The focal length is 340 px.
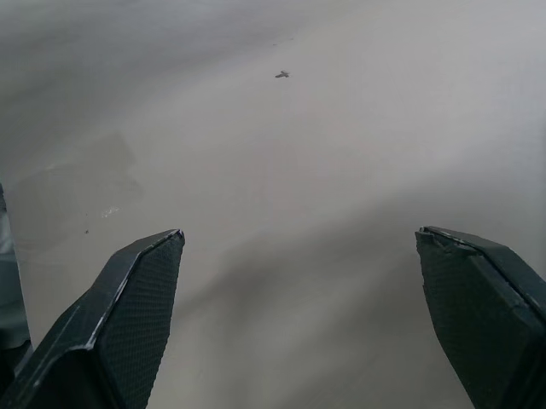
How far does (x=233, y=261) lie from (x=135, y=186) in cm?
6.8

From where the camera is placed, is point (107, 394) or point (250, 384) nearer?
point (107, 394)

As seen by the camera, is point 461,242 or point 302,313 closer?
point 461,242

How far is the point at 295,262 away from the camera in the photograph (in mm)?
121

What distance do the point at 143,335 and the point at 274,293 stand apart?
53mm

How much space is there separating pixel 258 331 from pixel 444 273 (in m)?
0.058

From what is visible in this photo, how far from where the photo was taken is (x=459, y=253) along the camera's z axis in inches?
2.96

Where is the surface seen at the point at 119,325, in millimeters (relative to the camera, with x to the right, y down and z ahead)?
(-28, 23, 62)

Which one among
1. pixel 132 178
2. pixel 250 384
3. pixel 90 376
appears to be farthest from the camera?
pixel 132 178

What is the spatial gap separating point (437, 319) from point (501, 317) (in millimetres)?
26

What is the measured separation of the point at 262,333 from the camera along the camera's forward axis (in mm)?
107

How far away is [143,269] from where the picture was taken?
7.4cm

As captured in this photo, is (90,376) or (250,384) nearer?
(90,376)

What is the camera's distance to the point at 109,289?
0.064m

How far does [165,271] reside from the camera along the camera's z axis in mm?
87

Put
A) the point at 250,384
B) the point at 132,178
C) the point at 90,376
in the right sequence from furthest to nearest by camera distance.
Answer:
the point at 132,178, the point at 250,384, the point at 90,376

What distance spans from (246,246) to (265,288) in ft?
0.060

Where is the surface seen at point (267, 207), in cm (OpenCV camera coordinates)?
(0.0, 0.1, 13.5)

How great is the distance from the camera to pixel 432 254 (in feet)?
0.292

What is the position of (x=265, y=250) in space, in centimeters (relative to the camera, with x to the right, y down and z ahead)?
(-0.1, 1.7, 12.5)

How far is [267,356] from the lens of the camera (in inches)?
4.05

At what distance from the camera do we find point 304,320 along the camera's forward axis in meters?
0.108

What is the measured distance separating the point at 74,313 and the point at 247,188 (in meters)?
0.089
